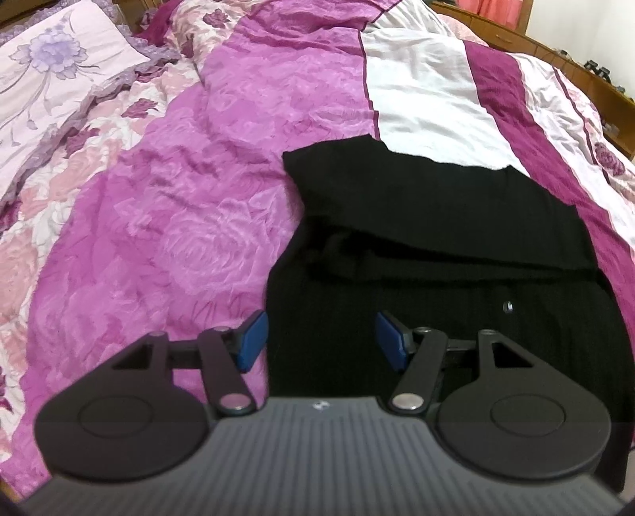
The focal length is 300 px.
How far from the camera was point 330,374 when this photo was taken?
0.631 feet

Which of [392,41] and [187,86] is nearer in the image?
[187,86]

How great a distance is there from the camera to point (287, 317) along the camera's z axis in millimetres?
215

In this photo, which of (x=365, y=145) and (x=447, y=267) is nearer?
(x=447, y=267)

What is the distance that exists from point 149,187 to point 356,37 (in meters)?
0.776

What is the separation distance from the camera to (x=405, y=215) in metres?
0.293

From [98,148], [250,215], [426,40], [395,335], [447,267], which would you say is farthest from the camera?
[426,40]

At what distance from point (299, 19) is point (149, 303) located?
96.1 centimetres

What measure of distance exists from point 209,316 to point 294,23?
3.149ft

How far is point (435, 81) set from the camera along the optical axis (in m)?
0.633

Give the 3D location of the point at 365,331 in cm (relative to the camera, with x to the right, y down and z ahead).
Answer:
(3.3, 6.6, 21.7)

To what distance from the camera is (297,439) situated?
0.159 feet

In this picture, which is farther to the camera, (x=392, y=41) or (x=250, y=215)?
(x=392, y=41)

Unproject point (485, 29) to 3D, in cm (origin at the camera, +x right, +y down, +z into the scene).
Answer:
(130.1, -170.6, 160.1)

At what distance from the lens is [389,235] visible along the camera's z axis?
25.9 centimetres

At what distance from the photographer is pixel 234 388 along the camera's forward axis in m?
0.064

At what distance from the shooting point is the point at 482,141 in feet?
1.602

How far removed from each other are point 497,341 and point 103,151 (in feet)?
1.614

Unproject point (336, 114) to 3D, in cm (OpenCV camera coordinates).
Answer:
(2.5, -22.1, 47.0)

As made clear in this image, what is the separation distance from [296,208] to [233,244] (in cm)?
8.0

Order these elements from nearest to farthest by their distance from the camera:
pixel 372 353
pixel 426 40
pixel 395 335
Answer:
pixel 395 335, pixel 372 353, pixel 426 40

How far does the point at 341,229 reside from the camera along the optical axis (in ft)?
0.828

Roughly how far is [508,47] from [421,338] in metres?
2.669
